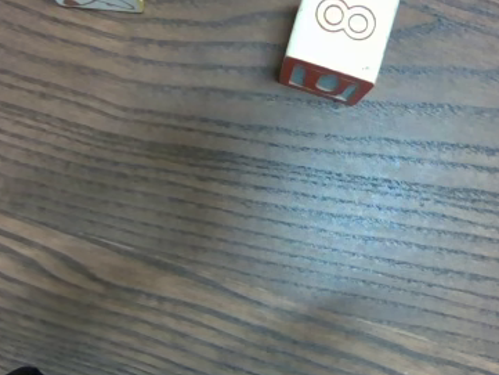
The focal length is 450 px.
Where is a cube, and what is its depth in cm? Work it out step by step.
Location: (344, 18)
Opposite edges: (294, 23), (384, 50)
Apparent size = sqrt((384 - 294)^2 + (50 - 23)^2) = 94 px
True size ≈ 2.9 cm
Depth = focal length * true size / apparent size = 450 * 2.9 / 94 = 13.9 cm
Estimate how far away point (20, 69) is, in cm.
16.5
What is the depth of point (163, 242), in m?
0.170
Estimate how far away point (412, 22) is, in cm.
17.1
